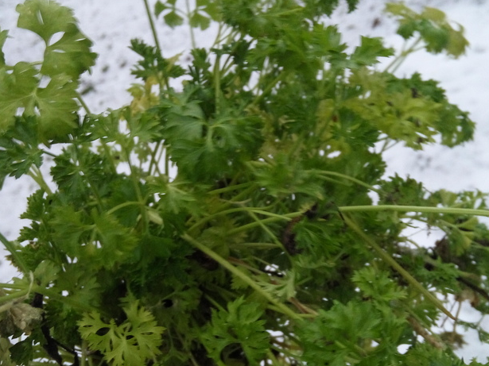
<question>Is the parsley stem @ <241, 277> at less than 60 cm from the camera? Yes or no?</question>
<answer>yes</answer>
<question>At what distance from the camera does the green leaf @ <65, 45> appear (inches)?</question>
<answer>approximately 14.9 in</answer>
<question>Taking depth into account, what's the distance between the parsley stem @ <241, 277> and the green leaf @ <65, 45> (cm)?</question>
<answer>approximately 15.7 cm</answer>
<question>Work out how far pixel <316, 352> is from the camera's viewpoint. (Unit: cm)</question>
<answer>approximately 36.5 cm</answer>
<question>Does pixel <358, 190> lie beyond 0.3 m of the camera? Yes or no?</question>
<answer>yes</answer>
